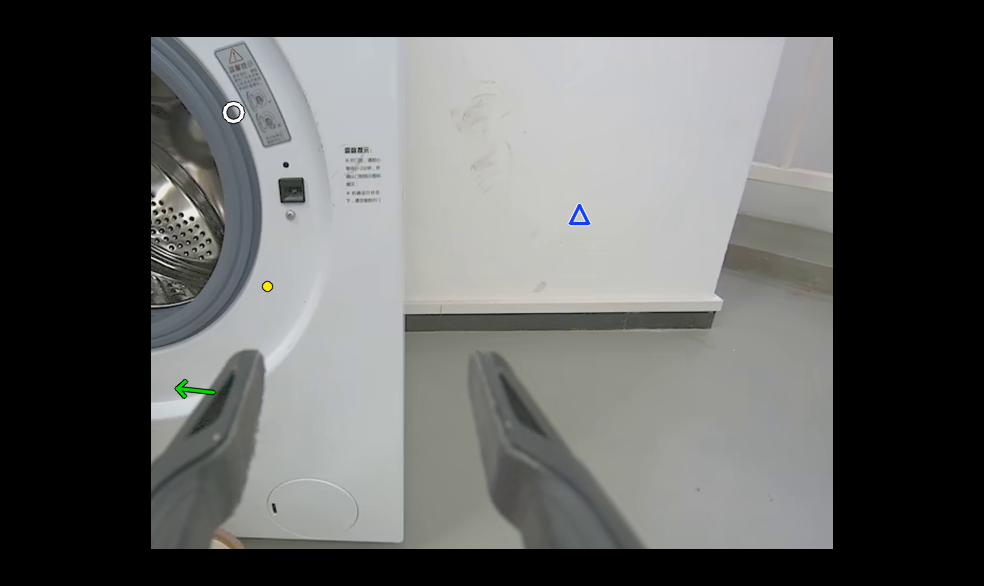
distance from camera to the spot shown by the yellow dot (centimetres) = 47.5
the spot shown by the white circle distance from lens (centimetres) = 41.0
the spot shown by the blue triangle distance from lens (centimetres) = 111.7
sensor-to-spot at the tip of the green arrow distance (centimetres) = 50.4
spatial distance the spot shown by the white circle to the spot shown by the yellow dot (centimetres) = 15.8
